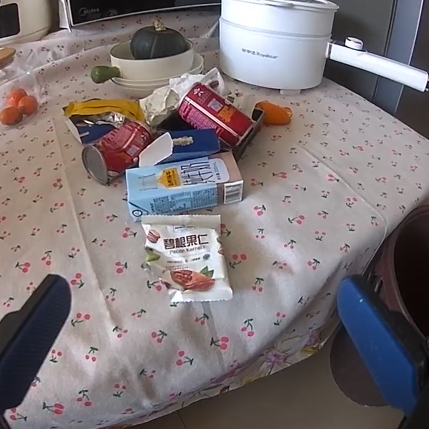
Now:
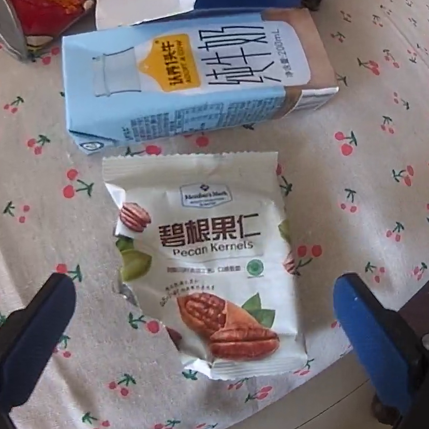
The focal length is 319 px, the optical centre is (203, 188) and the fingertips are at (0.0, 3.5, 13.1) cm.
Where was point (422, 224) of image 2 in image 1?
[310, 241]
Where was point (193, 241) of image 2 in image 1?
[178, 246]
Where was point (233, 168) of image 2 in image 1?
[198, 221]
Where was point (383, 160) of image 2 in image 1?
[282, 215]
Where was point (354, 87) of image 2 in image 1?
[267, 186]
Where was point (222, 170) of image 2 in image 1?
[193, 222]
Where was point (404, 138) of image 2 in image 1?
[299, 204]
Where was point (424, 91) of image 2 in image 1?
[320, 179]
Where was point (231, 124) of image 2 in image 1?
[198, 205]
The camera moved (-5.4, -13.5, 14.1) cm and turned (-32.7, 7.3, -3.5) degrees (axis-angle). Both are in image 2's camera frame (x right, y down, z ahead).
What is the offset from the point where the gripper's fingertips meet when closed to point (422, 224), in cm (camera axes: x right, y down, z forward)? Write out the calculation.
Same point in image 1: (310, 241)
Lens distortion: noticeable, but triangulation still works here
Without the rotation = (310, 241) rotated by (32.7, -7.3, 3.5) degrees = (273, 58)
Shift in y = 58 - 224 = -166 px
Pixels from centre = 58 - 188 = -130 px
Depth = (focal length * move down - pixels from centre * move ahead) / shift = (319 * (-13.5) - (-130) * 14.1) / (-166) = (-4306.5 - (-1833)) / (-166) = -2473.5 / (-166) = 14.9 cm
Right of the camera: about 12.4 cm
Down from the camera: about 2.1 cm
From the fingertips = (right, down, depth) - fingertips = (12.4, 2.1, 14.9) - (0.0, 3.5, 13.1) = (12.4, -1.4, 1.8) cm
Between the fingers? no
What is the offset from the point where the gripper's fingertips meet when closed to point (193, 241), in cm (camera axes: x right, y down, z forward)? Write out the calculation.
Same point in image 1: (178, 246)
Lens distortion: small
Without the rotation = (178, 246) rotated by (32.7, -7.3, 3.5) degrees = (134, 52)
Shift in y = 52 - 241 = -189 px
Pixels from centre = 52 - 188 = -136 px
Depth = (focal length * move down - pixels from centre * move ahead) / shift = (319 * (-13.5) - (-136) * 14.1) / (-189) = (-4306.5 - (-1917.6)) / (-189) = -2388.9 / (-189) = 12.6 cm
Right of the camera = (x - centre x) * depth / focal length = (193 - 203) * 12.6 / 319 = -0.4 cm
Down from the camera = (y - centre y) * depth / focal length = (241 - 188) * 12.6 / 319 = 2.1 cm
From the fingertips = (right, down, depth) - fingertips = (-0.4, 2.1, 12.6) - (0.0, 3.5, 13.1) = (-0.4, -1.4, -0.5) cm
Between the fingers? maybe
